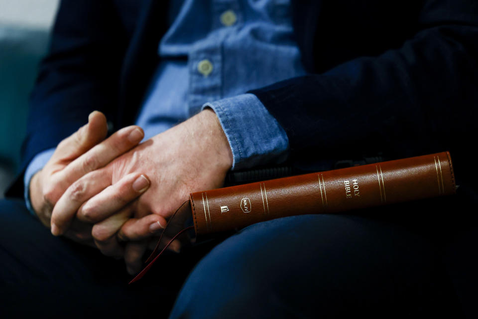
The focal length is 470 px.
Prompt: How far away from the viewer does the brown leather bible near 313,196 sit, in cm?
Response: 38 cm.

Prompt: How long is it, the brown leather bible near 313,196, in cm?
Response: 24 cm.

